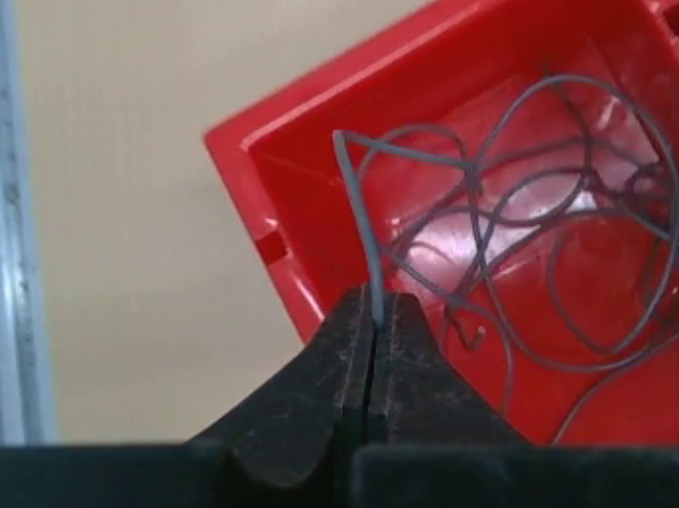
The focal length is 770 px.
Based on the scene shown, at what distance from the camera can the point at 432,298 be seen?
0.260m

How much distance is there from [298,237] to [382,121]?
0.156 feet

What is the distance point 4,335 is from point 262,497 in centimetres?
31.7

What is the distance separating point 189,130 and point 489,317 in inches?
5.12

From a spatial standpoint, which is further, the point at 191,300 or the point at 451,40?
the point at 191,300

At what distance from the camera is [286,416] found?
0.286 feet

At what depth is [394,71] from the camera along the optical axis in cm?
19.2

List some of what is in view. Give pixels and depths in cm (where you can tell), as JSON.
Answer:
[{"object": "red bin", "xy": [270, 180], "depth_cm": 20.1}, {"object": "thin grey cable", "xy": [565, 229]}]

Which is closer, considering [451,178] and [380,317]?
[380,317]

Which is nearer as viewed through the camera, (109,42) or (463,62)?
(463,62)

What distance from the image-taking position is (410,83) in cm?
20.5

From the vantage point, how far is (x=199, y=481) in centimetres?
3.8

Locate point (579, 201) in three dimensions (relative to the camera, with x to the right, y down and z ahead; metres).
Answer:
(0.079, -0.017, 0.247)

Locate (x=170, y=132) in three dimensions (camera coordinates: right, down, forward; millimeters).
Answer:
(-63, -46, 294)

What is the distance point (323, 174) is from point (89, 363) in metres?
0.135

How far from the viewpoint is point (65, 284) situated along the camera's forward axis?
0.307m

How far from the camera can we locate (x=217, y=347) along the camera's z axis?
289 mm

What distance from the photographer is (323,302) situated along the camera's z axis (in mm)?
196
